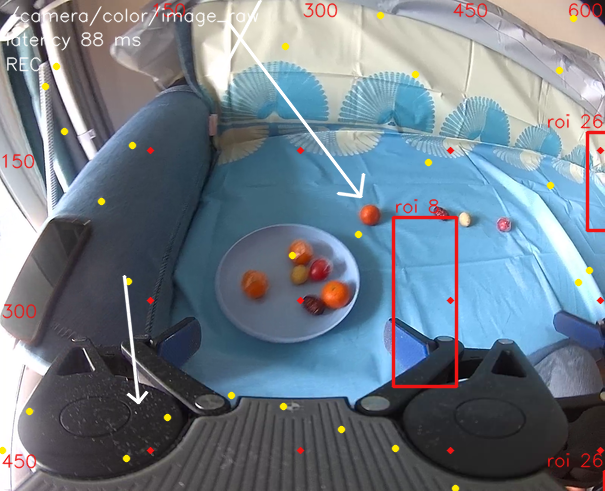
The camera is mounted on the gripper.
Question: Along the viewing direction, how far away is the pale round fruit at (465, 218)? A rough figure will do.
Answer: 18 inches.

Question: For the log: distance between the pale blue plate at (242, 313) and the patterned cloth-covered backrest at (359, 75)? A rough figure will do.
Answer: 24 inches.

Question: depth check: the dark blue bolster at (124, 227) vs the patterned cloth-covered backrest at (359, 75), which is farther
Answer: The patterned cloth-covered backrest.

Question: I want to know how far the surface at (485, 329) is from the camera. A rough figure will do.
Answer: 13 inches.

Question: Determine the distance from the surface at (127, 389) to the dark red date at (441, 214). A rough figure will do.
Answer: 22 inches.

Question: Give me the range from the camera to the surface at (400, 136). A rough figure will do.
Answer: 26 inches.

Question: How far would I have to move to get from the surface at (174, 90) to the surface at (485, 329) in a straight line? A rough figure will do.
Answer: 33 inches.

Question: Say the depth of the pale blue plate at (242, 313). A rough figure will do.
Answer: 14 inches.

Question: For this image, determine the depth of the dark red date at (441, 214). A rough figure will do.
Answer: 19 inches.

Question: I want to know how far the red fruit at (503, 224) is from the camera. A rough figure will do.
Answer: 18 inches.

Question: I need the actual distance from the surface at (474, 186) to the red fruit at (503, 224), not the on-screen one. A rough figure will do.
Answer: 5 inches.

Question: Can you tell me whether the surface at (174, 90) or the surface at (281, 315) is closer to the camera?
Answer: The surface at (281, 315).

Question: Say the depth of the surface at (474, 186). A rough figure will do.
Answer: 22 inches.

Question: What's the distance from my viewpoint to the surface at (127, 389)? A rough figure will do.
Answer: 2 inches.

